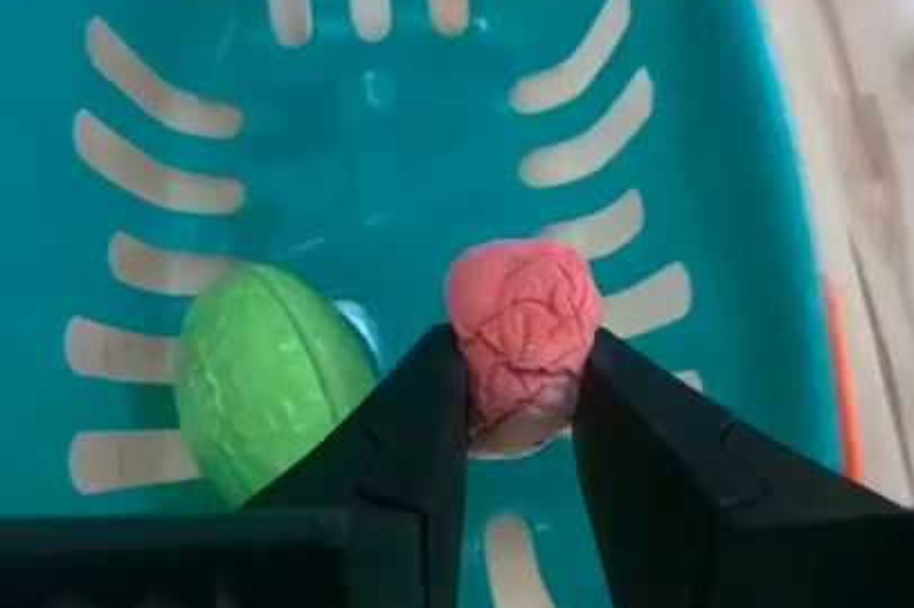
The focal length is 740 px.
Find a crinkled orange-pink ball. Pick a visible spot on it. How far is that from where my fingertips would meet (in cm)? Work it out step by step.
Where the fingertips would meet: at (538, 359), depth ≈ 10.9 cm
Crinkled orange-pink ball: at (525, 302), depth ≈ 9.7 cm
Forward = object depth - fingertip depth = 9.7 - 10.9 = -1.2 cm
Right of the fingertips ≈ -0.3 cm
Down from the fingertips ≈ -0.9 cm
Straight-line distance = √(forward² + right² + down²) = √((-1.2)² + (-0.3)² + (-0.9)²) = 1.5 cm
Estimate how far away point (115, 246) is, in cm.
19.3
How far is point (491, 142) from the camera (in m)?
0.242
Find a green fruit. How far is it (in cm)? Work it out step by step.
Location: (275, 372)
Opposite edges: (182, 430), (333, 309)
Size in the image = √((333 - 182)² + (430 - 309)²) = 193 px
Real size ≈ 4.6 cm
Depth = focal length × real size / size in the image = 740 × 4.6 / 193 = 17.6 cm
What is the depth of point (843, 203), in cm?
24.5
